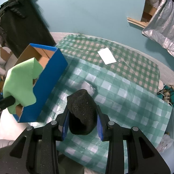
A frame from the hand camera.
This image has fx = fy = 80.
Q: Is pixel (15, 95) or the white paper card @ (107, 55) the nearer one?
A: That would be pixel (15, 95).
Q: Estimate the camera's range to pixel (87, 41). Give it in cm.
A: Pixel (87, 41) sits about 81.0 cm away.
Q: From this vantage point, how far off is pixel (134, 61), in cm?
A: 68.0 cm from the camera.
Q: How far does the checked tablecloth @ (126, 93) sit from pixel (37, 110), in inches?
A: Close to 13.9 in.
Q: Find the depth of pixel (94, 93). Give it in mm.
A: Approximately 279 mm.
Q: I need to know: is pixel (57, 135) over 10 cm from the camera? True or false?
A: false
